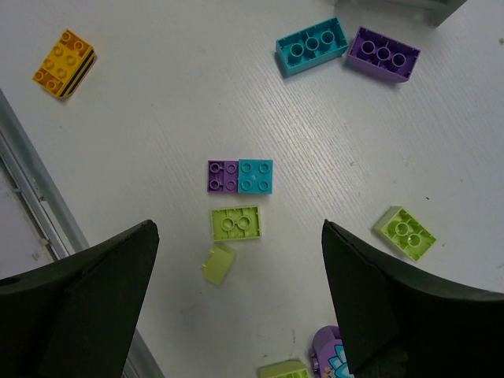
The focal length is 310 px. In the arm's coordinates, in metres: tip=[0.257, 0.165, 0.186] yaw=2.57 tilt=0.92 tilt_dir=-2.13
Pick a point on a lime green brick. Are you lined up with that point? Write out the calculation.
Lime green brick: pixel (236, 224)
Going straight down, the gripper lands at: (248, 215)
Error right in the image ≈ -0.012 m
Error up in the image ≈ -0.009 m
Image right, in the arm's axes = (cos(yaw), sin(yaw)) = (cos(2.57), sin(2.57)) = (-0.841, 0.541)
Image up, in the arm's axes = (-sin(yaw), cos(yaw)) = (-0.541, -0.841)
Move = error right * image right + error up * image up = -0.012 * (-0.841, 0.541) + (-0.009) * (-0.541, -0.841) = (0.015, 0.001) m
Target = tip + move = (0.257, 0.165) + (0.015, 0.001) = (0.272, 0.166) m
Distance to move = sqrt(0.015^2 + 0.001^2) = 0.015 m
Lined up (within 0.02 m)? 0.015 < 0.02, so yes
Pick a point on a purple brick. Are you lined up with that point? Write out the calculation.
Purple brick: pixel (384, 53)
Going straight down, the gripper lands at: (248, 215)
Error right in the image ≈ 0.133 m
Error up in the image ≈ 0.161 m
Image right, in the arm's axes = (cos(yaw), sin(yaw)) = (cos(2.57), sin(2.57)) = (-0.841, 0.541)
Image up, in the arm's axes = (-sin(yaw), cos(yaw)) = (-0.541, -0.841)
Move = error right * image right + error up * image up = 0.133 * (-0.841, 0.541) + 0.161 * (-0.541, -0.841) = (-0.199, -0.063) m
Target = tip + move = (0.257, 0.165) + (-0.199, -0.063) = (0.058, 0.102) m
Distance to move = sqrt((-0.199)^2 + (-0.063)^2) = 0.209 m
Lined up (within 0.02 m)? 0.209 >= 0.02, so no
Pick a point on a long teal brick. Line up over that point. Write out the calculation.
Long teal brick: pixel (313, 45)
Going straight down, the gripper lands at: (248, 215)
Error right in the image ≈ 0.065 m
Error up in the image ≈ 0.171 m
Image right, in the arm's axes = (cos(yaw), sin(yaw)) = (cos(2.57), sin(2.57)) = (-0.841, 0.541)
Image up, in the arm's axes = (-sin(yaw), cos(yaw)) = (-0.541, -0.841)
Move = error right * image right + error up * image up = 0.065 * (-0.841, 0.541) + 0.171 * (-0.541, -0.841) = (-0.147, -0.109) m
Target = tip + move = (0.257, 0.165) + (-0.147, -0.109) = (0.110, 0.056) m
Distance to move = sqrt((-0.147)^2 + (-0.109)^2) = 0.183 m
Lined up before the move (within 0.02 m)? 0.183 >= 0.02, so no
